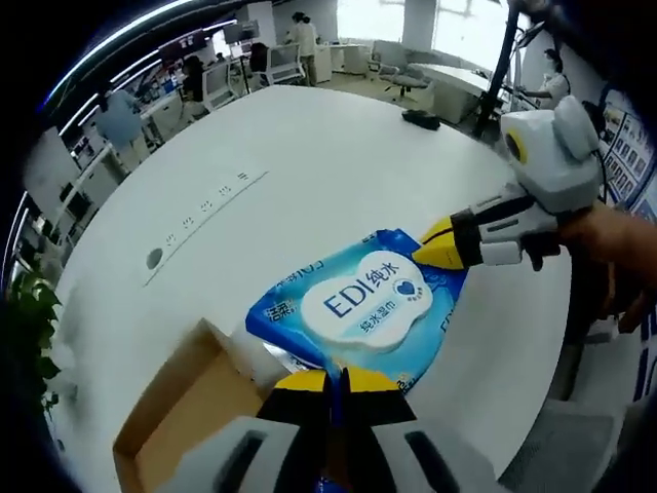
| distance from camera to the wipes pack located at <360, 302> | 14 centimetres. |
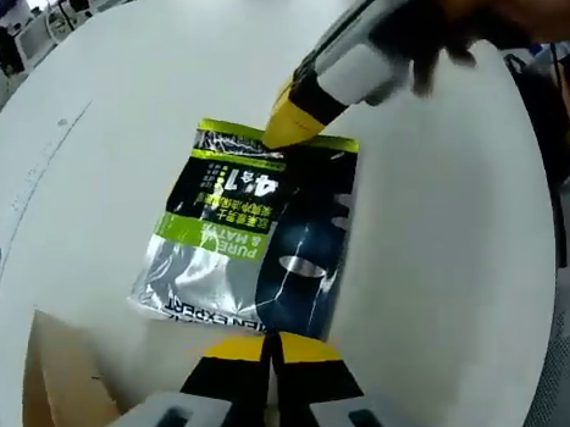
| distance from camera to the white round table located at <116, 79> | 26 centimetres. |
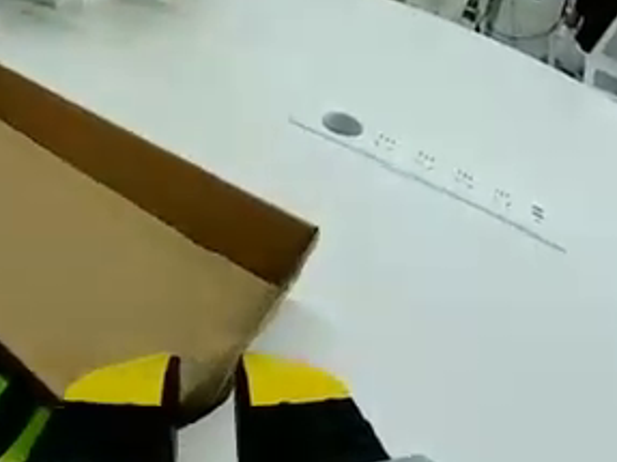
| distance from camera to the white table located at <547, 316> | 31 centimetres. |
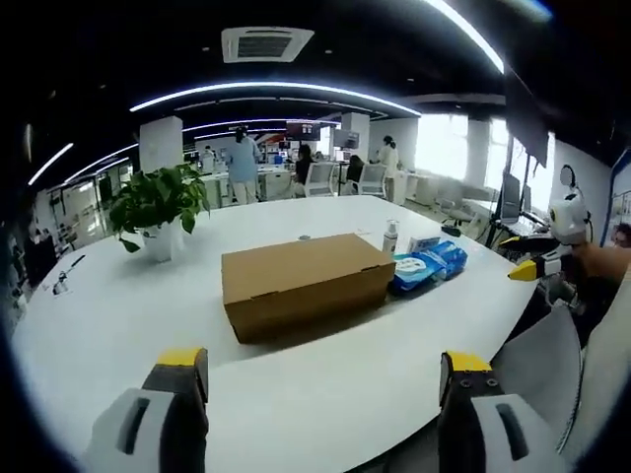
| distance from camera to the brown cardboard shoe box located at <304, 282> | 31 centimetres. |
